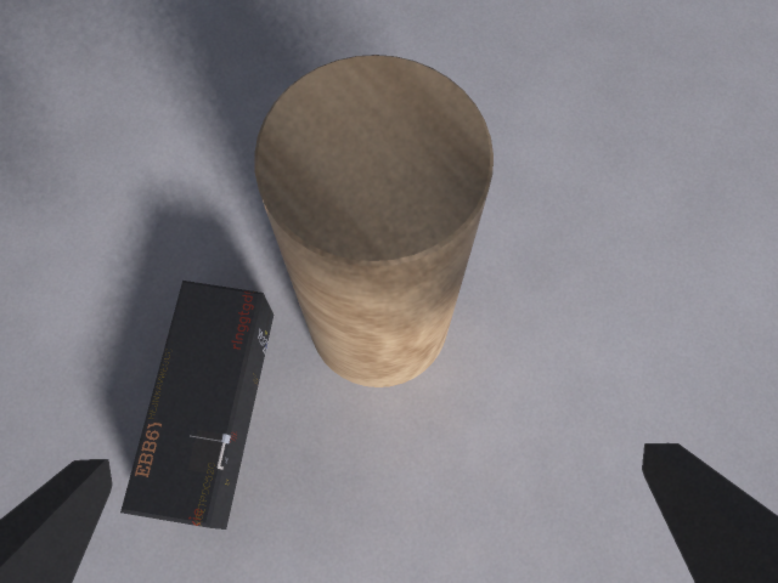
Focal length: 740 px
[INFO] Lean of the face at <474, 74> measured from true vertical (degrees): 90
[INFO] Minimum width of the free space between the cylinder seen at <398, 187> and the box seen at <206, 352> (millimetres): 9
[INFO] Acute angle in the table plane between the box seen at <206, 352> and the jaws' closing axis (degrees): 79
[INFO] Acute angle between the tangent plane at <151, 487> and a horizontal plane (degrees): 0
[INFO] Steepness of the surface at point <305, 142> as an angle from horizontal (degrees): 0
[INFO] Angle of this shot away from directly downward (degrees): 19
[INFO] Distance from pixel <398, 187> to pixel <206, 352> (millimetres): 75
